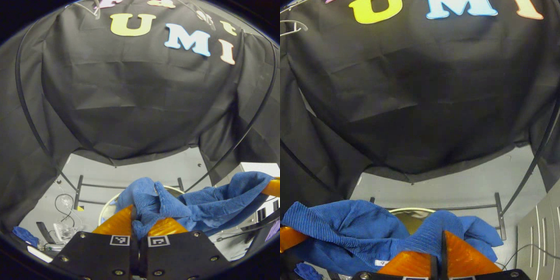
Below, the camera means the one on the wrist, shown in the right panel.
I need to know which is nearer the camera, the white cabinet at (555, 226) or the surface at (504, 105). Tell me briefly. The white cabinet at (555, 226), it seems.
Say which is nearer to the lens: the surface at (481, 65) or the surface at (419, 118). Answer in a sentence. The closer one is the surface at (481, 65).
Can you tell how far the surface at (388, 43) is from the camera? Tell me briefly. Looks like 25.7 inches.
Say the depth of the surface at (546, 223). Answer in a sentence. The depth is 13.4 inches.
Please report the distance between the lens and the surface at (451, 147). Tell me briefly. Estimated at 42.4 inches.
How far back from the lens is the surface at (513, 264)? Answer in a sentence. I'd estimate 19.6 inches.
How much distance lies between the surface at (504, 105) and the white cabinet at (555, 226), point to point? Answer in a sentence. My estimate is 30.7 inches.
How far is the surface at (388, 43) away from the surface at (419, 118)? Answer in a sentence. They're about 19.8 inches apart.
